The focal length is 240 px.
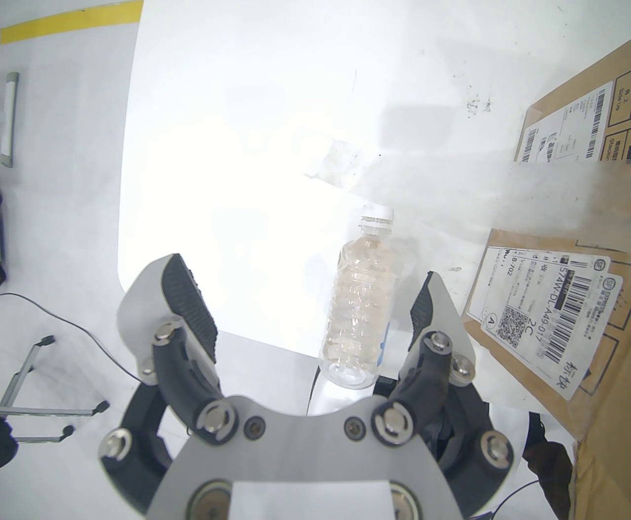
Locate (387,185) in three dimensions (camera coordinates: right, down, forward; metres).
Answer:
(0.087, -0.082, 0.250)

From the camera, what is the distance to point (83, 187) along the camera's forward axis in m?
1.027

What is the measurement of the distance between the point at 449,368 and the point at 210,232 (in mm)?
286

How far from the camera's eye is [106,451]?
6.0 cm

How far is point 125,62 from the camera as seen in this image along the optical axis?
90.2 cm

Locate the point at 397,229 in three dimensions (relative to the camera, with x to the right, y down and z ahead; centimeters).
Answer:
(10.0, -3.6, 25.7)

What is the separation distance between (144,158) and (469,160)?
15.05 inches

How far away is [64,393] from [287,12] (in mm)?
2046

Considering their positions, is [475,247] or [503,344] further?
[475,247]

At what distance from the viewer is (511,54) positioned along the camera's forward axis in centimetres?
20.6

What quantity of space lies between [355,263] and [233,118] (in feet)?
0.708

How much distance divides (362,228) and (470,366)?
0.522ft

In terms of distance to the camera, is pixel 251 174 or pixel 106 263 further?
pixel 106 263

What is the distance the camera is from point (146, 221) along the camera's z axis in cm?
30.9

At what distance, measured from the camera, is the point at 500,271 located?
0.211m

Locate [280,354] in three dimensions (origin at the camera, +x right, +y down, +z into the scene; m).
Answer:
(-0.110, 0.390, 0.989)

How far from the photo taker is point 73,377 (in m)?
1.231

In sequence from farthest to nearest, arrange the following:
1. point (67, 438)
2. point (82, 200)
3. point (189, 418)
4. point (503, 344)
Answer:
point (67, 438)
point (82, 200)
point (503, 344)
point (189, 418)

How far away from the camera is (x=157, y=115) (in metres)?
0.281

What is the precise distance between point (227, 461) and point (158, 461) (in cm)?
3.2

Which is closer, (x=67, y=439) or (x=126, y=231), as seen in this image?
(x=126, y=231)

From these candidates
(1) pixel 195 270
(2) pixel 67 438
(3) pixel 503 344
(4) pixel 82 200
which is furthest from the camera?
(2) pixel 67 438

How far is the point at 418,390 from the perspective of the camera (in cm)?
6.9
